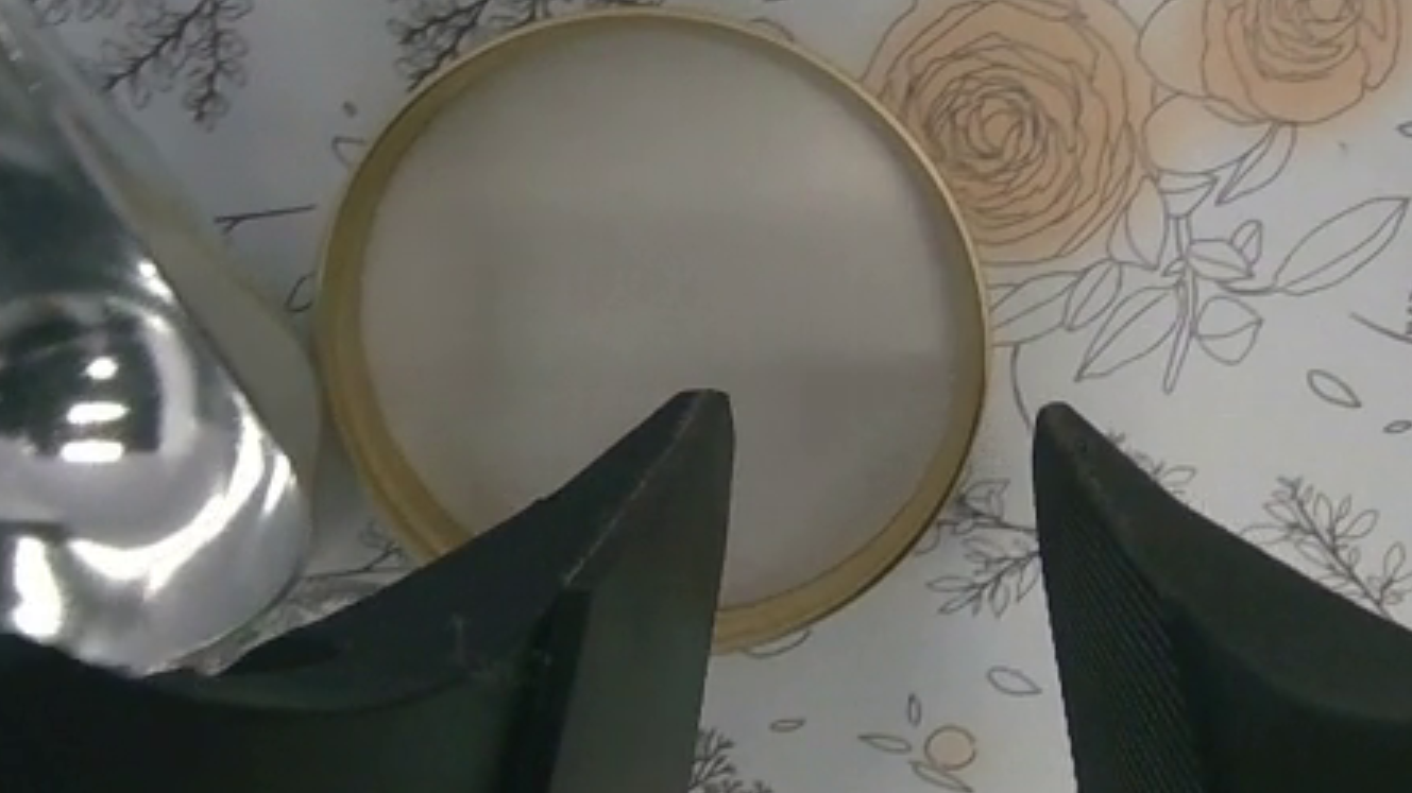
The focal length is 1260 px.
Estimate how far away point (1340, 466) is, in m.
0.176
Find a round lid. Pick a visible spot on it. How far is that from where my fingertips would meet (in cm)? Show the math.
Where the fingertips would meet: at (871, 427), depth ≈ 14.9 cm
Round lid: at (635, 208), depth ≈ 16.5 cm
Ahead = object depth - fingertip depth = 16.5 - 14.9 = 1.6 cm
Right of the fingertips ≈ -3.1 cm
Down from the fingertips ≈ -2.7 cm
Total distance = √(ahead² + right² + down²) = √(1.6² + (-3.1)² + (-2.7)²) = 4.4 cm
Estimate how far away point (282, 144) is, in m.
0.162
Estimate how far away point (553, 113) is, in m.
0.162
